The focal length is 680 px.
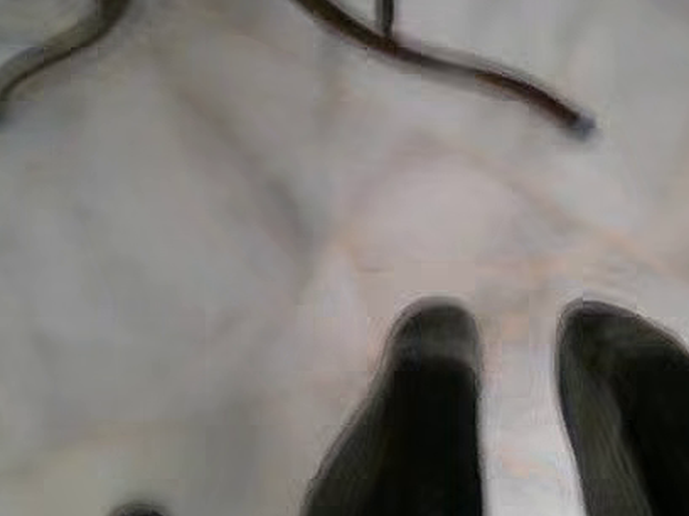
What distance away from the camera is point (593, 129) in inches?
28.39

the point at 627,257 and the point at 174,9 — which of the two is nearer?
the point at 627,257

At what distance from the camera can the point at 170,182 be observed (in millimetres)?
765

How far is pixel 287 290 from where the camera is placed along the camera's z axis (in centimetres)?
68.9

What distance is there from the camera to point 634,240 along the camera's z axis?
67.2 cm

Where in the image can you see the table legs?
(304,4)

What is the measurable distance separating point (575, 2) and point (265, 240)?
1.454ft

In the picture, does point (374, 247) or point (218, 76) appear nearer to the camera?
point (374, 247)

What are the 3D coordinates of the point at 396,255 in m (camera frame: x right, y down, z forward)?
(0.053, -0.002, 0.680)

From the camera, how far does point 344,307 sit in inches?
26.46

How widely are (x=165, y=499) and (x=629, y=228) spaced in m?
0.52

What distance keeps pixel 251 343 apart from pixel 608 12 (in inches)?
21.28

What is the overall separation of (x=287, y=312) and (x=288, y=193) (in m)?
0.13

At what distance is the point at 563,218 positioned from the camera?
68.1cm

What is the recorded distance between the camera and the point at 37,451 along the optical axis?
2.226 ft

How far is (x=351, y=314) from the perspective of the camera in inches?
26.31

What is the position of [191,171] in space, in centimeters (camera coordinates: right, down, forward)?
(-16.3, -9.2, 76.4)
